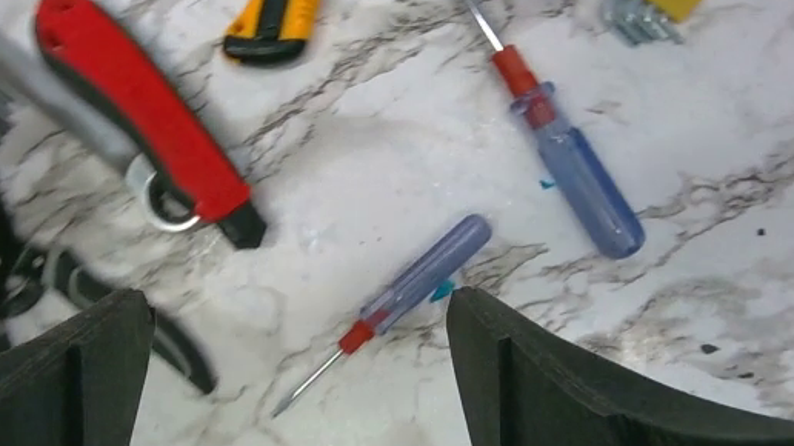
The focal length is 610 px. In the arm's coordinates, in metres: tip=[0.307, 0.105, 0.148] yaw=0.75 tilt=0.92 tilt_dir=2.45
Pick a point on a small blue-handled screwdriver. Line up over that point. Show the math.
Small blue-handled screwdriver: at (419, 272)
Where the gripper would land: (359, 278)
Gap right in the image: about 0.027 m
Gap up in the image: about 0.003 m
Image right, in the arm's axes = (cos(yaw), sin(yaw)) = (cos(0.75), sin(0.75)) = (0.732, 0.682)
Image up, in the arm's axes = (-sin(yaw), cos(yaw)) = (-0.682, 0.732)
Move = gap right * image right + gap up * image up = 0.027 * (0.732, 0.682) + 0.003 * (-0.682, 0.732) = (0.018, 0.021) m
Target = tip + move = (0.307, 0.105) + (0.018, 0.021) = (0.325, 0.126) m
Length of the move = sqrt(0.018^2 + 0.021^2) = 0.028 m
Already lined up (within 0.02 m)? 0.028 >= 0.02, so no
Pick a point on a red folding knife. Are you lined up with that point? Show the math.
Red folding knife: at (137, 99)
Where the gripper would land: (359, 278)
Gap right in the image: about -0.098 m
Gap up in the image: about 0.084 m
Image right, in the arm's axes = (cos(yaw), sin(yaw)) = (cos(0.75), sin(0.75)) = (0.732, 0.682)
Image up, in the arm's axes = (-sin(yaw), cos(yaw)) = (-0.682, 0.732)
Move = gap right * image right + gap up * image up = -0.098 * (0.732, 0.682) + 0.084 * (-0.682, 0.732) = (-0.129, -0.005) m
Target = tip + move = (0.307, 0.105) + (-0.129, -0.005) = (0.178, 0.100) m
Length of the move = sqrt((-0.129)^2 + (-0.005)^2) = 0.129 m
Lined up (within 0.02 m)? 0.129 >= 0.02, so no
